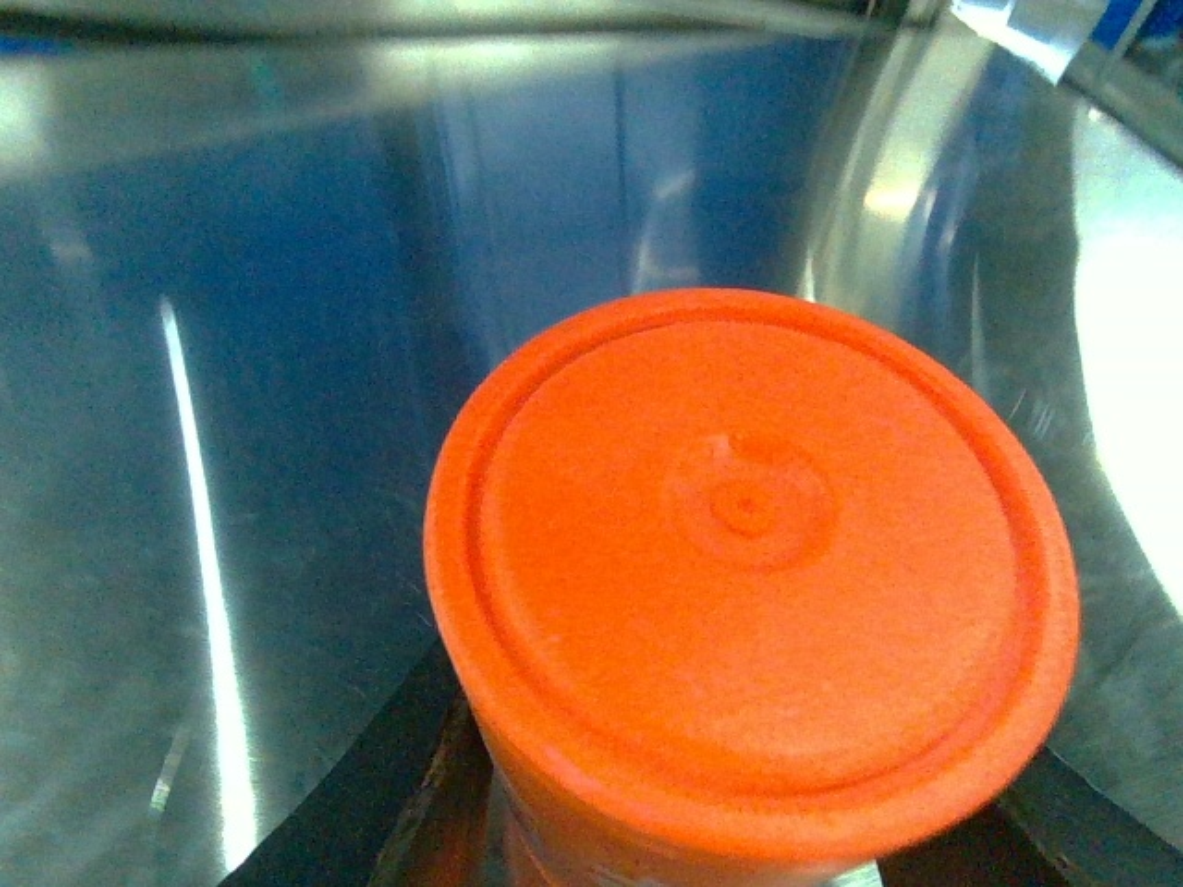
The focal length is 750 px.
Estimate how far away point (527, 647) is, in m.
0.057
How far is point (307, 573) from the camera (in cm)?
18.4
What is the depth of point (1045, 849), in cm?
6.1
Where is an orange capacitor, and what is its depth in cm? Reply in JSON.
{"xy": [747, 575], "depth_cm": 5.9}
